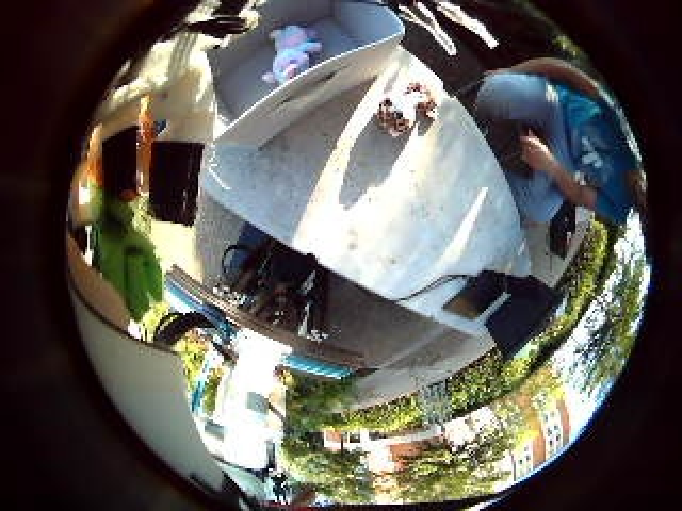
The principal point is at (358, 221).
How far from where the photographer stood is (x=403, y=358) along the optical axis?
1866 millimetres

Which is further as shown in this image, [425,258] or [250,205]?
[425,258]

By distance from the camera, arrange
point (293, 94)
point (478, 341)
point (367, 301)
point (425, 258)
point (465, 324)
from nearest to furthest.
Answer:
point (293, 94), point (425, 258), point (465, 324), point (367, 301), point (478, 341)

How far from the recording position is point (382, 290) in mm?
528

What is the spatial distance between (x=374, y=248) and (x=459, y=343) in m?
2.799

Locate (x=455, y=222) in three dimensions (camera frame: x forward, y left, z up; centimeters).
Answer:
(43.5, -29.7, 3.7)

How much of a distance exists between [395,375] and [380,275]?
2969 mm

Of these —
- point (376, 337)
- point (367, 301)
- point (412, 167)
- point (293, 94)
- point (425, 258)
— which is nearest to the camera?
point (293, 94)

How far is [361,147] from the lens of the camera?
1.080ft

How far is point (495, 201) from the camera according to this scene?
423 millimetres

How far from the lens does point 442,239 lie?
455 millimetres

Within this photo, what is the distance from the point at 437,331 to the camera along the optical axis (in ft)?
5.353

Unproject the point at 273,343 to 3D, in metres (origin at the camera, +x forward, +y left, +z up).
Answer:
(0.311, 0.197, -0.261)

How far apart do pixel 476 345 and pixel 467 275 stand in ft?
10.679

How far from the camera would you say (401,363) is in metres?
1.930

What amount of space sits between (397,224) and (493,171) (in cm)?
36.3

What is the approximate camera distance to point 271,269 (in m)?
0.554

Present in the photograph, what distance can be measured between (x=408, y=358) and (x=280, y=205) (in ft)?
8.440

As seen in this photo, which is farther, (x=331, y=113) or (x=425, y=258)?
(x=425, y=258)

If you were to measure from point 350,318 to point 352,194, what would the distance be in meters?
1.269

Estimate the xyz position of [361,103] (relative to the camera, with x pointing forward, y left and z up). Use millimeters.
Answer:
(286, -11, 285)

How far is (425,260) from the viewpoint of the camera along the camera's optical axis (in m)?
0.484
